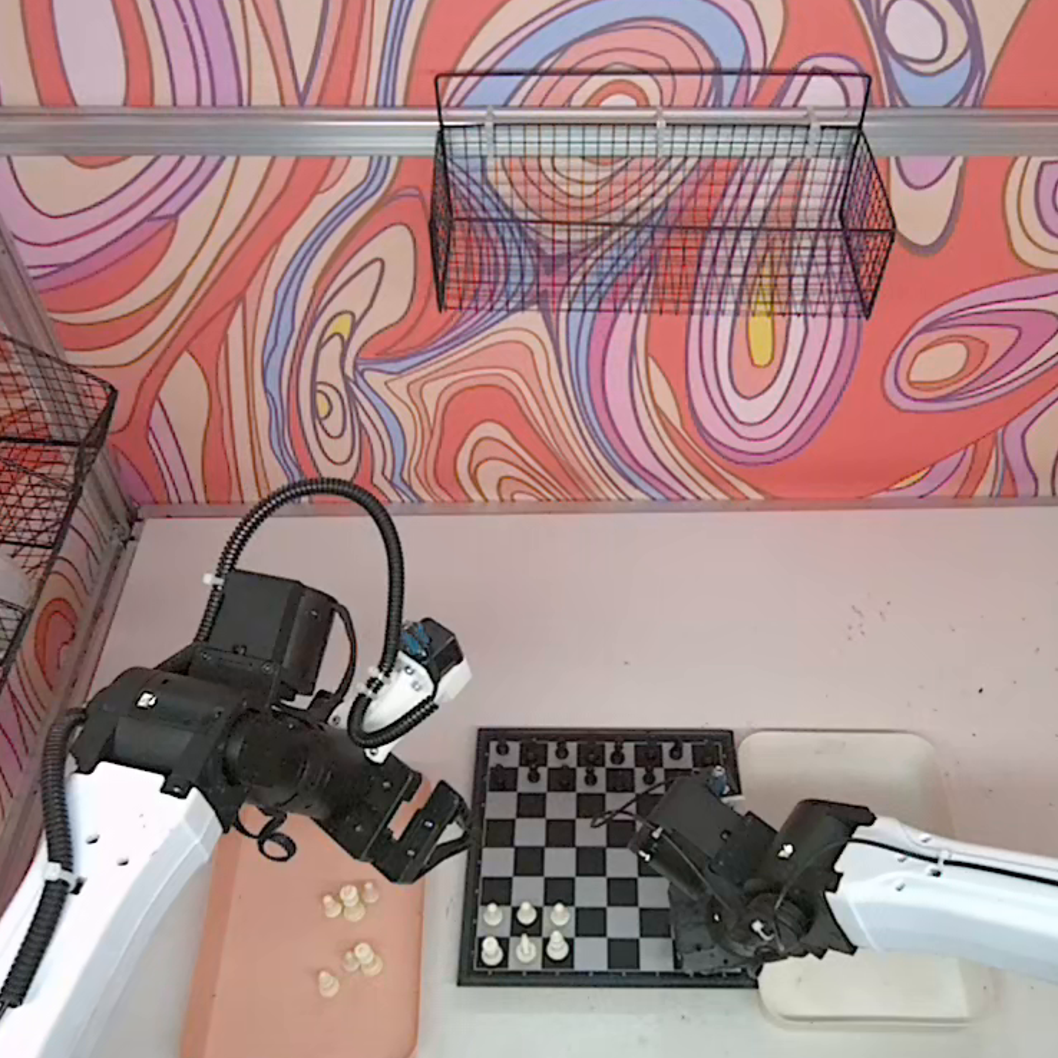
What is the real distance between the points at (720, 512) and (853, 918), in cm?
74.4
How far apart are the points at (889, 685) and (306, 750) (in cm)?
67.6
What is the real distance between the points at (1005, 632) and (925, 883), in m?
0.65
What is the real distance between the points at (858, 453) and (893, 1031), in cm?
65.5
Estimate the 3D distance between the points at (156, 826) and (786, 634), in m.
0.77
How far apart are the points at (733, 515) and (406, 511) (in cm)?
39.5
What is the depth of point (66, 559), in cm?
116.0
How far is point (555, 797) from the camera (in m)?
0.97
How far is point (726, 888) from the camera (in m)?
0.66
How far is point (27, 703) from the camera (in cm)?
107.3
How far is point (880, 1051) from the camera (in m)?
0.85
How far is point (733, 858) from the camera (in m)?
0.67
